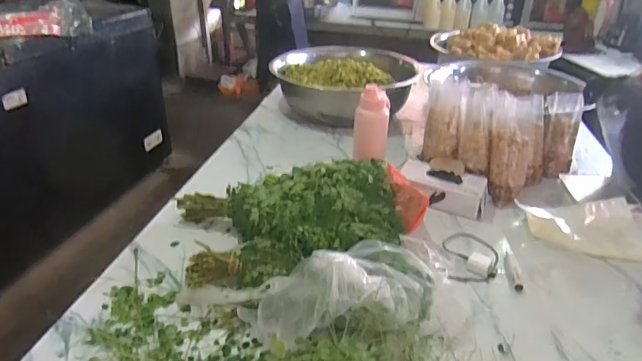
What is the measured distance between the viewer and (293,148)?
144.9 cm

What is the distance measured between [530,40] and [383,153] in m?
1.148

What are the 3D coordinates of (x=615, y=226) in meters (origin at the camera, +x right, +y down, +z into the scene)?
(0.699, 0.109, 1.062)

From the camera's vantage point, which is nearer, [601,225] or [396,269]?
[396,269]

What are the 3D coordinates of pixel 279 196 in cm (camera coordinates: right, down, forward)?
(-9.2, 3.5, 100.1)

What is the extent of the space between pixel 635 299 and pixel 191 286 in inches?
33.74

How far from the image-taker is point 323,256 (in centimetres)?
78.4

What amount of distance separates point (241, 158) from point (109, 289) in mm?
594

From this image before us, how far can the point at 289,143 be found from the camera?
4.859ft

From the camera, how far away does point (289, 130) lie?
1584mm

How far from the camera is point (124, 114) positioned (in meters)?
2.368

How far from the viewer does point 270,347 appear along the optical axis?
75.1 cm

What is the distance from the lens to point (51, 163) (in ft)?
6.569

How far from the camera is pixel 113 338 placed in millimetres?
761

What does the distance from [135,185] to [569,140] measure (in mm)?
2189

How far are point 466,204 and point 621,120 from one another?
48.9cm

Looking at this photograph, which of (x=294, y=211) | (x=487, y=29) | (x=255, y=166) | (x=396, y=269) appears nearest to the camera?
(x=396, y=269)

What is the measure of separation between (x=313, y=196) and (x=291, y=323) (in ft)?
0.979

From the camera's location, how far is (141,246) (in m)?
0.992

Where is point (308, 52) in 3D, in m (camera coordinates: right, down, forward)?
(-0.049, -0.507, 1.790)

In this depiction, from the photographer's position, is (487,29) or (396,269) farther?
(487,29)

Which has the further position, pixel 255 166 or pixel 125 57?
pixel 125 57

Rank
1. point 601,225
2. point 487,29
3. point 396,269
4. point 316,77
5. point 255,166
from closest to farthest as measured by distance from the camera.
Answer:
point 396,269, point 601,225, point 255,166, point 316,77, point 487,29
